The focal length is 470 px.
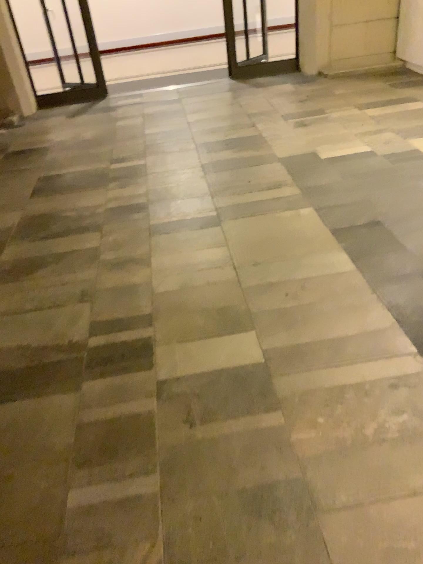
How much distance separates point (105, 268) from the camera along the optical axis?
2.65 meters

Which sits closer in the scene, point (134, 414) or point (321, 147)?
point (134, 414)

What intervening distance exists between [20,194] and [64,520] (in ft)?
9.40

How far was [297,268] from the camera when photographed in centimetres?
245

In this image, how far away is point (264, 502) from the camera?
1.43m

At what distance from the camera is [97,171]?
3.91 metres

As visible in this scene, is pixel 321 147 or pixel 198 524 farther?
pixel 321 147

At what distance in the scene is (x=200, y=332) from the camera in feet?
6.93

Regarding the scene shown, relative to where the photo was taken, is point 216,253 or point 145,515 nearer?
point 145,515

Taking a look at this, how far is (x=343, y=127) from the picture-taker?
4152 millimetres

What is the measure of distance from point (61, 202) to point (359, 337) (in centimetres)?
241

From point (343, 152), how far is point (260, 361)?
2.36m

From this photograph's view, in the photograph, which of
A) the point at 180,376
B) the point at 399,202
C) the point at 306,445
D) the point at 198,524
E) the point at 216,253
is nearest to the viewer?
the point at 198,524

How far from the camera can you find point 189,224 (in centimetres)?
297

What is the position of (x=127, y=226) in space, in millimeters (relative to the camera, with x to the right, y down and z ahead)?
(-532, -315, 3033)

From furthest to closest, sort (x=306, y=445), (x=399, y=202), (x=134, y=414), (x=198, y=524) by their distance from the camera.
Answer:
(x=399, y=202) → (x=134, y=414) → (x=306, y=445) → (x=198, y=524)

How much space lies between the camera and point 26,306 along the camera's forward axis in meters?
2.44

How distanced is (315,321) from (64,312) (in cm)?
122

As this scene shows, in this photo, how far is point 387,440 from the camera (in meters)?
1.56

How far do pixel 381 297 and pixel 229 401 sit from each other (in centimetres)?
90

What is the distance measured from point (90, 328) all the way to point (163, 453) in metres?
0.82

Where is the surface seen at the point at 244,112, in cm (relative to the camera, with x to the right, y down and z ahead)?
(35, -169, 488)

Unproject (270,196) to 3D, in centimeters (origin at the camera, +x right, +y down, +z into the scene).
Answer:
(41, -54, 319)
